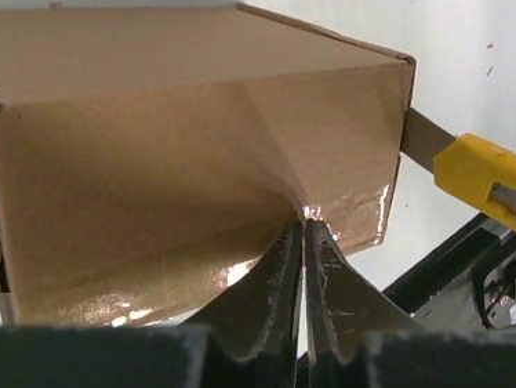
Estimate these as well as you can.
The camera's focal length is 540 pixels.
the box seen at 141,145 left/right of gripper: Left.
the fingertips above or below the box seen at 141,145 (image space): Below.
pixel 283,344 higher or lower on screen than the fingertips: Lower.
